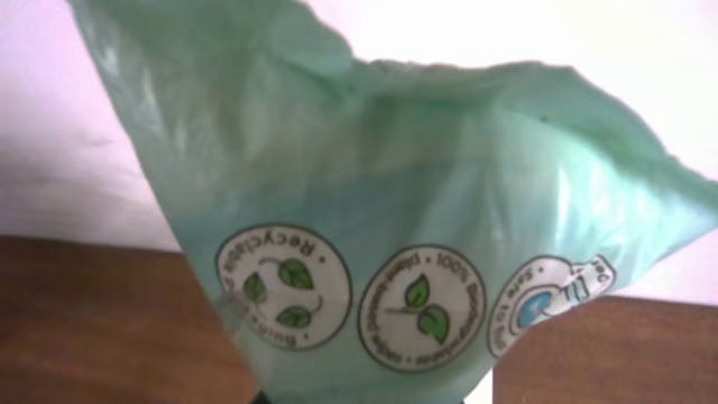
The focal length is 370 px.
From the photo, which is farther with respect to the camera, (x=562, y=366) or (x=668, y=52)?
(x=562, y=366)

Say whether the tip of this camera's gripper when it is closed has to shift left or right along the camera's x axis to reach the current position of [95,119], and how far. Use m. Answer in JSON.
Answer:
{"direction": "left", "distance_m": 0.224}

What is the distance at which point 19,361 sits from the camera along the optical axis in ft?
1.271

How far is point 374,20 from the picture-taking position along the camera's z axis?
20.2 cm

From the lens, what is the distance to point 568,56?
0.193m

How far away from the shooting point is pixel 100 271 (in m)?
0.458

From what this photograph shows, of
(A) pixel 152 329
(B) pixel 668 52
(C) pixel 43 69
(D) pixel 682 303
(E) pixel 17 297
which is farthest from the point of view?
(E) pixel 17 297

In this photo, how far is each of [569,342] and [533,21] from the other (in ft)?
0.860

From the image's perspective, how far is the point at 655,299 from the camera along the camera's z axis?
1.050 ft

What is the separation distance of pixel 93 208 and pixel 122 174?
105mm

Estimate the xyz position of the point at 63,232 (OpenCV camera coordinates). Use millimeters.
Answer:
(-402, 44, 496)

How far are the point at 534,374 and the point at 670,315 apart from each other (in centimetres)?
13.1

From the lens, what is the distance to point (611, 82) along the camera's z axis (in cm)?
19.8

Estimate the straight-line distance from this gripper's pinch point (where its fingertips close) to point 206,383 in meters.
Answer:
0.311

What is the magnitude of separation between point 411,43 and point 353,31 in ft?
0.110

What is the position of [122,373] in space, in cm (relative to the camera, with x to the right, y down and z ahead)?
(-23.2, 17.2, 35.9)

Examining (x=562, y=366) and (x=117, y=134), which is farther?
(x=117, y=134)

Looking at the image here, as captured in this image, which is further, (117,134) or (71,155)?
(71,155)

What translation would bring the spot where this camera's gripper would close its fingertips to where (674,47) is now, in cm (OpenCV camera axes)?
(15.9, -11.1, 8.5)

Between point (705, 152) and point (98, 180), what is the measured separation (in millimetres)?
508

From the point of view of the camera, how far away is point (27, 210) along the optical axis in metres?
0.467

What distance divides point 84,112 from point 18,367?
0.292 metres

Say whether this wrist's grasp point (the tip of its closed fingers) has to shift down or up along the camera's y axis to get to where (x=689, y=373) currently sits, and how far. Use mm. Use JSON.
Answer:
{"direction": "down", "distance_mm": 98}

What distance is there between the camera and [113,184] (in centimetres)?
37.9

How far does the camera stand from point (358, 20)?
0.203 metres

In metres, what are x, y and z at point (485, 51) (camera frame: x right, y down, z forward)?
(0.072, -0.083, 0.200)

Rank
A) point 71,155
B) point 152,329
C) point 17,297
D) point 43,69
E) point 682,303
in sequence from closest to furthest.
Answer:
point 43,69
point 682,303
point 71,155
point 152,329
point 17,297
